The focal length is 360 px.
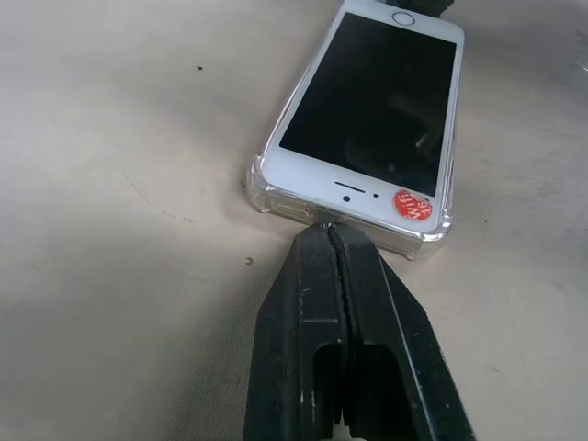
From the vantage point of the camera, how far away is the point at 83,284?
0.304 feet

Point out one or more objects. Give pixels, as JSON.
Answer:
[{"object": "clear plastic phone case", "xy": [259, 188]}]

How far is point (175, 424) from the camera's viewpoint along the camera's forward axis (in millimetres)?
78

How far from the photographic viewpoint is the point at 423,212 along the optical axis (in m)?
0.105

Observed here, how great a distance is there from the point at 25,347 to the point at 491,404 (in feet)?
0.371

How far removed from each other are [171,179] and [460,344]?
9.6 cm

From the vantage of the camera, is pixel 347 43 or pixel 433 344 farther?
pixel 347 43

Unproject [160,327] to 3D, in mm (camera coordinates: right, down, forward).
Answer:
(-33, 26, 89)

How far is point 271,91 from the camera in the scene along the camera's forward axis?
0.443 feet

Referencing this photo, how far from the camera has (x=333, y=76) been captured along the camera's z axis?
0.422 ft

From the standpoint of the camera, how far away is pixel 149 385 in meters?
0.082

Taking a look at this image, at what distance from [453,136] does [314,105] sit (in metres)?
0.049

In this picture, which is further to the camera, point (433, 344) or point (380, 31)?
point (380, 31)

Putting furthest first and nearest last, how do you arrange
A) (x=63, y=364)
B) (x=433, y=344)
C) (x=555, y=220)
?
(x=555, y=220) > (x=63, y=364) > (x=433, y=344)

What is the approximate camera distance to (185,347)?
8.7cm

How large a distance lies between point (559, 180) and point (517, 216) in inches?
1.10

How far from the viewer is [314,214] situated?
105mm

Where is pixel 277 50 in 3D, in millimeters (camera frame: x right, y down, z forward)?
(-7, -69, 146)
